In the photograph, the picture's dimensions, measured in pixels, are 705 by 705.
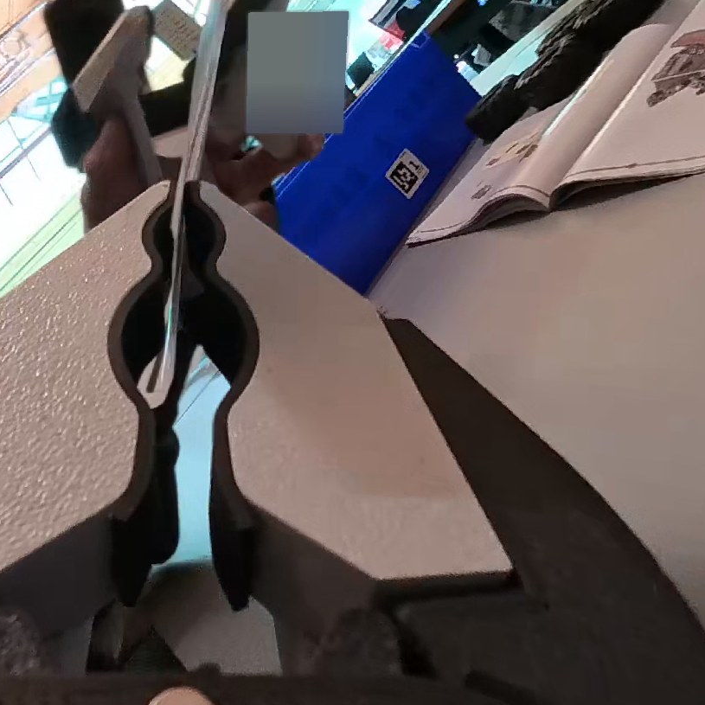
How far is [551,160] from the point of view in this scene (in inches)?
15.65

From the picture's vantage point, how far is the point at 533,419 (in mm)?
263

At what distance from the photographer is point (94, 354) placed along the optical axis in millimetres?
84

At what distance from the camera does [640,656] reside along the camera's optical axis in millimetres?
70

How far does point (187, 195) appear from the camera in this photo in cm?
11.7

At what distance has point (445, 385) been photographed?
0.299ft

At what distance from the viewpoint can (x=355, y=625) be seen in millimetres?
65

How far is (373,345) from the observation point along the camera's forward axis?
0.310 ft

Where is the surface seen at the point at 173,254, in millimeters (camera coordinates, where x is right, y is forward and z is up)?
(-33, 121, 19)

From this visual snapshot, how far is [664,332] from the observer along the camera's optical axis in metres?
0.242
